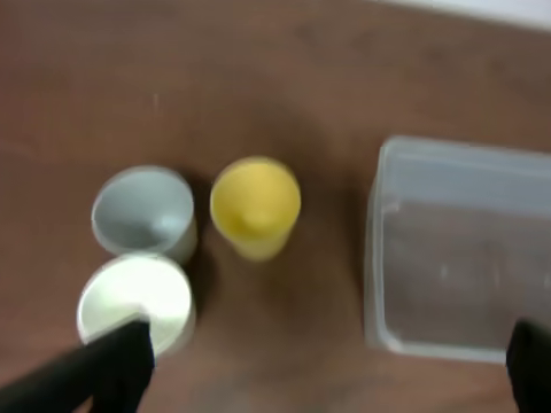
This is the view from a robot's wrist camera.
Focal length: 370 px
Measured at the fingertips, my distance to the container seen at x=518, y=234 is 40.0 cm.
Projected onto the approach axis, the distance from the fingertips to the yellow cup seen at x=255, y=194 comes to 25.1 cm.
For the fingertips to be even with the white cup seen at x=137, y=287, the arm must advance 15.1 cm.
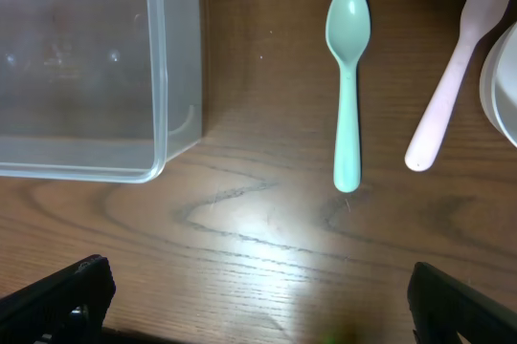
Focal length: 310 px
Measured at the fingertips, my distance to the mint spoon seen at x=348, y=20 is 21.1 cm.
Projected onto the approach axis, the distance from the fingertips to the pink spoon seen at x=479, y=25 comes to 16.9 cm.
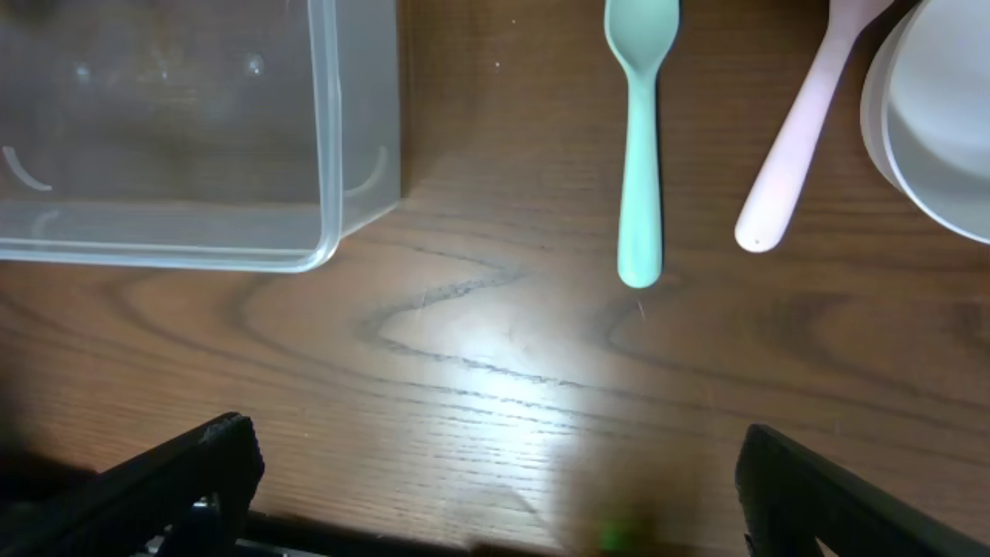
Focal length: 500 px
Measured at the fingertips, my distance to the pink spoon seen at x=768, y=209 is 20.6 cm.
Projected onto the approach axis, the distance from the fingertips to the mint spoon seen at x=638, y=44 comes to 18.1 cm.
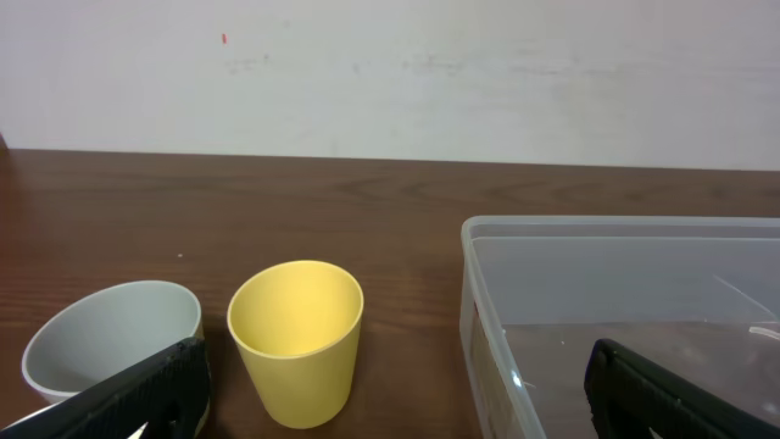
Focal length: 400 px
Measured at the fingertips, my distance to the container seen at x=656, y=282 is 30.8 cm.
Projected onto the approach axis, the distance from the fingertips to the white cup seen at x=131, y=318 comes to 11.5 cm.
